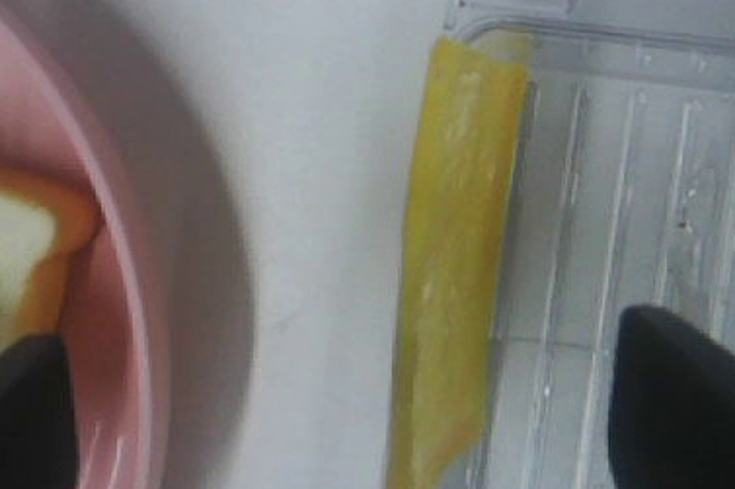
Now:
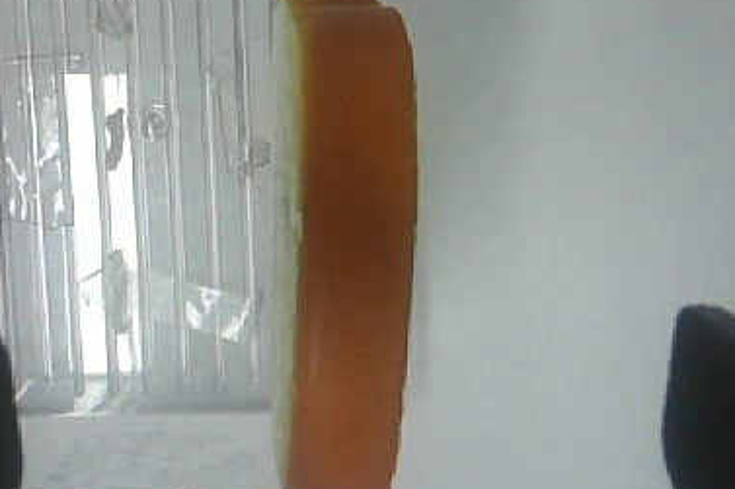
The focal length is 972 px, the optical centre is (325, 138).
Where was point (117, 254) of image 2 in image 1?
out of view
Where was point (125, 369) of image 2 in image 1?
out of view
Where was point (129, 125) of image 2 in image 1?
hidden
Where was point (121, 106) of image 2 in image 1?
hidden
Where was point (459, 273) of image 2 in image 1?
out of view
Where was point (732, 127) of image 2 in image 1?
out of view
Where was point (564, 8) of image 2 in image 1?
out of view
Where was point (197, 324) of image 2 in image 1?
out of view
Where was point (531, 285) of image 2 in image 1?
out of view
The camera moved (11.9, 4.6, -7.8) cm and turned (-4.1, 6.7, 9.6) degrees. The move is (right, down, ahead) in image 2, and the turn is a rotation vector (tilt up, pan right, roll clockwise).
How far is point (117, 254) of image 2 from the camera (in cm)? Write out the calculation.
Match in image 1: out of view, so can't triangulate
Estimated depth ≈ 30.1 cm
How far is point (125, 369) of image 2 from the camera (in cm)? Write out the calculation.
Match in image 1: out of view, so can't triangulate
Estimated depth ≈ 30.6 cm
